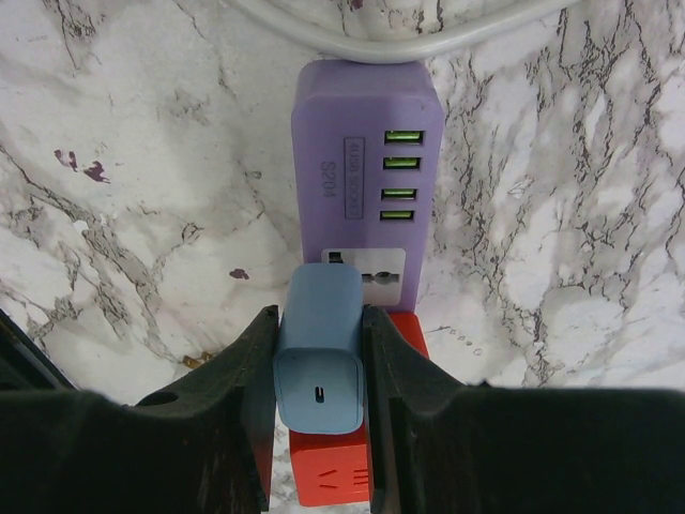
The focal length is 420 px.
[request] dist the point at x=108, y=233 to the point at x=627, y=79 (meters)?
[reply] 0.229
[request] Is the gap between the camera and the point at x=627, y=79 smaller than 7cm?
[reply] No.
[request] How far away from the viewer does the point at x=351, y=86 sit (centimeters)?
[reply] 13.1
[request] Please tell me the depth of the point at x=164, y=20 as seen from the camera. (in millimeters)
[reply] 139
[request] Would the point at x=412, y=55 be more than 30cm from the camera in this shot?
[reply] No.
